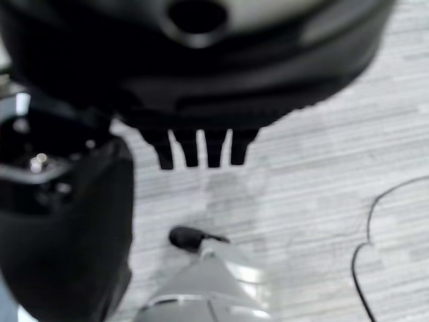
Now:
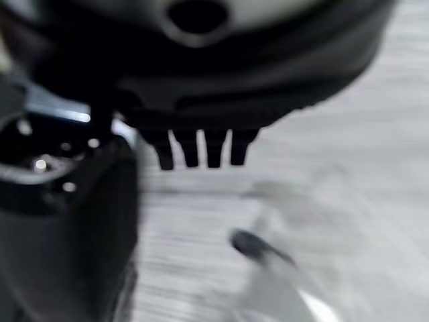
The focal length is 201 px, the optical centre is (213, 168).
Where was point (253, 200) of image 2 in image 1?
[183, 199]
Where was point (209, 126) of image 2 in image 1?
on the gripper
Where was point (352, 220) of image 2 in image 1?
[269, 192]
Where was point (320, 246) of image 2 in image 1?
[250, 223]
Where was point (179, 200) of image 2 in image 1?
hidden
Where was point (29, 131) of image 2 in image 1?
moved
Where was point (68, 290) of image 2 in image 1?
moved
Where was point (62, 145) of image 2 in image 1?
moved
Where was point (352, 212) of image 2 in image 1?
[268, 185]
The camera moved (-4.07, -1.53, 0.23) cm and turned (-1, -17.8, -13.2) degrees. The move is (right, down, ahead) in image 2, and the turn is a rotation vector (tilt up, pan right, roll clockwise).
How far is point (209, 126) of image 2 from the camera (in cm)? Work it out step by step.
Same point in image 1: it moves with the camera, so can't triangulate
Depth by eye ≈ 7.7 cm
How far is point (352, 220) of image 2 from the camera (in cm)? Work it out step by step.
Same point in image 1: (269, 192)
Lens distortion: small
Corrected for the turn = (269, 192) rotated by (1, 17.8, 13.2) degrees = (336, 213)
Disparity in x = 336 − 352 = -16 px
Pixels from centre = 336 − 213 = 123 px
Depth = (focal length × move right − pixels from centre × move ahead) / disparity = (201 × (-4.07) − 123 × 0.23) / (-16) = (-818.07 − 28.29) / (-16) = -846.36 / (-16) = 52.9 cm
